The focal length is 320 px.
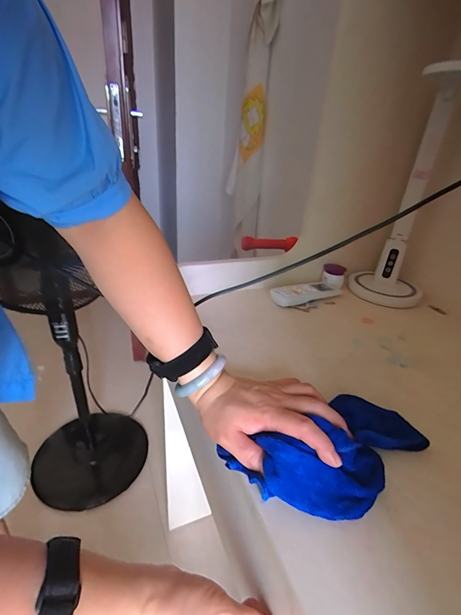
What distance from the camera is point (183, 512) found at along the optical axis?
29.98 inches

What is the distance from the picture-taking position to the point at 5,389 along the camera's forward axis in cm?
39.5

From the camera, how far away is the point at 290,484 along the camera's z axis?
26.7 centimetres

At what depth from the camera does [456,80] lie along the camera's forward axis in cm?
37.8

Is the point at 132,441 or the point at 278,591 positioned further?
the point at 132,441

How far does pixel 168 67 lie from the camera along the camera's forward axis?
146.3cm

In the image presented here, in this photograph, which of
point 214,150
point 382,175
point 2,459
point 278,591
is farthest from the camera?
point 214,150

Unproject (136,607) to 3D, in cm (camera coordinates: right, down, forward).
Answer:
(-7.0, 22.4, 23.7)

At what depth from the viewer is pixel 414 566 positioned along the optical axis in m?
0.242

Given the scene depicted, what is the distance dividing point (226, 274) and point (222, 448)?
36.9 centimetres

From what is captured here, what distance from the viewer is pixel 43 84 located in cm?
21.8

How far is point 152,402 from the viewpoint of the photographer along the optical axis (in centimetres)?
127.5

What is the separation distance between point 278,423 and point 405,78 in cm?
50.9

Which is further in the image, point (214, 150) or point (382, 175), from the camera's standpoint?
point (214, 150)

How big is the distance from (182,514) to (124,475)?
0.784 m

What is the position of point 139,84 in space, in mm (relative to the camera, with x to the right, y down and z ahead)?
(-468, -1152, 1638)

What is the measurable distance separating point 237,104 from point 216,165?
0.792ft

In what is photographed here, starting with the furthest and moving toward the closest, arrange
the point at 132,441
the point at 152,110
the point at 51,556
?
the point at 152,110 > the point at 132,441 > the point at 51,556

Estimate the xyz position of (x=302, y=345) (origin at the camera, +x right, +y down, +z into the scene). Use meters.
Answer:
(0.114, 0.060, 0.501)

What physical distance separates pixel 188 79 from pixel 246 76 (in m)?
0.388

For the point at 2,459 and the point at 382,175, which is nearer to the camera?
the point at 2,459

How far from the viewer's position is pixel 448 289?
0.604 m

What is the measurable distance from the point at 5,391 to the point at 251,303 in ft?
1.278
